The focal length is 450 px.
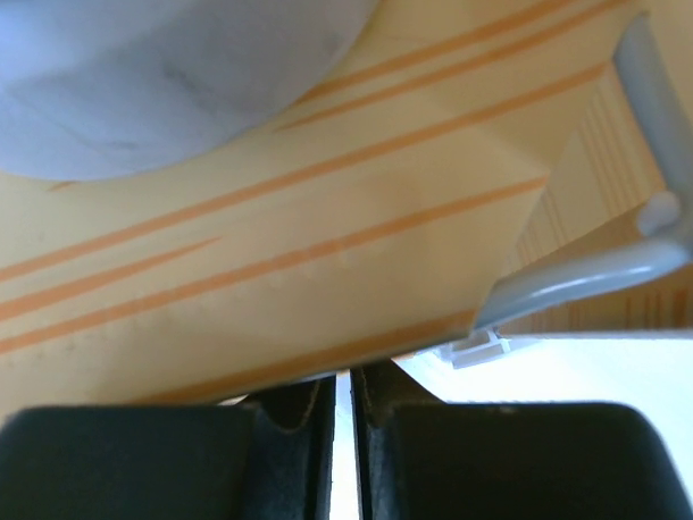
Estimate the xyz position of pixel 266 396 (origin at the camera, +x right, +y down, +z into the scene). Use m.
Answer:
(-0.015, 0.026, 0.083)

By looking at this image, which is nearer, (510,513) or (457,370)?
(510,513)

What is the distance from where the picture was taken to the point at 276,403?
3.14 inches

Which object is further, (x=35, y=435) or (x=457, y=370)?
(x=457, y=370)

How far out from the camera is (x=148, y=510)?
31mm

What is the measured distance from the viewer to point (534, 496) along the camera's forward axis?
0.030m

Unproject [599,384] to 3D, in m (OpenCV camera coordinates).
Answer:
(0.106, 0.052, 0.184)

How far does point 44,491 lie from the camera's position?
0.031 m

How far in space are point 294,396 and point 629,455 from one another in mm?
61

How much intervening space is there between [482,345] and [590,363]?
0.149 feet

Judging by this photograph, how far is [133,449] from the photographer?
0.107 ft

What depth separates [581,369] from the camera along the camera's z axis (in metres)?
0.185

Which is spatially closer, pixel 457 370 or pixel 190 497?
pixel 190 497

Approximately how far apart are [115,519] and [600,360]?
200 millimetres

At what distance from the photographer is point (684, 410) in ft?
0.589

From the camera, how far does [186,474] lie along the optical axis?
0.036 metres

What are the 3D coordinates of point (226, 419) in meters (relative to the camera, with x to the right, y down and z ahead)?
(-0.011, 0.014, 0.040)

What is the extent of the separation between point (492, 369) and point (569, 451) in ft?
0.545

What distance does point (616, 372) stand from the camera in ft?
0.604

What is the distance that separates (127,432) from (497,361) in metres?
0.177
